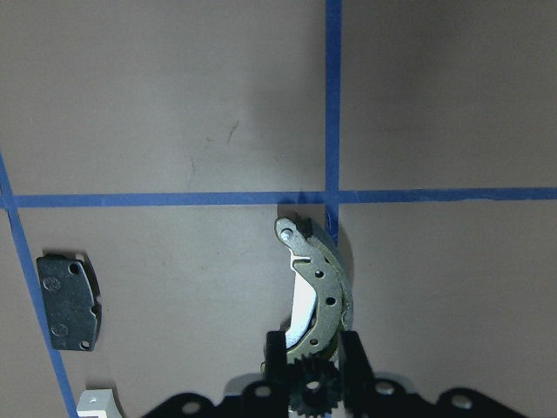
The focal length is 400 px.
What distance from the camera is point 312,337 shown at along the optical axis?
28.2 cm

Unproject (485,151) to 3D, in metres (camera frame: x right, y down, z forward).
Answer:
(0.134, -0.038, 0.266)

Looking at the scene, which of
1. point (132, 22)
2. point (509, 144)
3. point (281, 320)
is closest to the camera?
point (132, 22)

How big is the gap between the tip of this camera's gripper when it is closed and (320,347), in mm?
132

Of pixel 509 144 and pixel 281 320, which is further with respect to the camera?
pixel 281 320

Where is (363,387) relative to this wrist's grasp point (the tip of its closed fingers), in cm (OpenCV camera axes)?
(1.2, -0.7, -4.4)

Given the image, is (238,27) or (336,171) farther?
(336,171)

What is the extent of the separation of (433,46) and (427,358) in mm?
244

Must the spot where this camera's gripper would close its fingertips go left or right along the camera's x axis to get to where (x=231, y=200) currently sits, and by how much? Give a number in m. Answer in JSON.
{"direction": "left", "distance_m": 0.047}

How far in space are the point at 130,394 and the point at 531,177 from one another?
1.185 ft

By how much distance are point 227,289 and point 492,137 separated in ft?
0.703

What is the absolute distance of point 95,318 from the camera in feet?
0.998

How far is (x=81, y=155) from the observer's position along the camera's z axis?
0.872ft

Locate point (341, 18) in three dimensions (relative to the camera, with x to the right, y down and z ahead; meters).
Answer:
(0.035, -0.111, 0.235)

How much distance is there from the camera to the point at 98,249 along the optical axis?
11.56 inches

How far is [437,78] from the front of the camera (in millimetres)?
248

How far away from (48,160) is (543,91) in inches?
12.70

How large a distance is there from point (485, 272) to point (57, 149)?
1.036 ft

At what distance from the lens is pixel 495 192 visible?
0.278 metres

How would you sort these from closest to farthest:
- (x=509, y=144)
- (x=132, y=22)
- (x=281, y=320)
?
(x=132, y=22) < (x=509, y=144) < (x=281, y=320)

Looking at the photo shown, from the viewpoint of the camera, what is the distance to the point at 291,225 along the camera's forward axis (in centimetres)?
26.9

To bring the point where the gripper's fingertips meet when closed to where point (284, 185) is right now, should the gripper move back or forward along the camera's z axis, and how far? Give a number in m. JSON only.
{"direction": "forward", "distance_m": 0.114}

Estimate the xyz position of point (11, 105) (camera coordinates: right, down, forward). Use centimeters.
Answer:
(-17.1, -6.5, 25.3)

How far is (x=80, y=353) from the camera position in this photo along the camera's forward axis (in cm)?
33.3

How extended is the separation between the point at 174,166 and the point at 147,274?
0.293ft

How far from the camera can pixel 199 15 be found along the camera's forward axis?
233mm

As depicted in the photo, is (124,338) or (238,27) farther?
(124,338)
